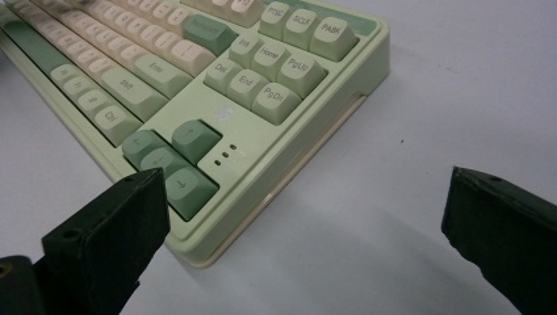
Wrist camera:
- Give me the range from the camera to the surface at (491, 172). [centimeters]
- 12.6 cm
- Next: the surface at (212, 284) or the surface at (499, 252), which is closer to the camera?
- the surface at (499, 252)
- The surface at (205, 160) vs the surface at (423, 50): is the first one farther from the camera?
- no
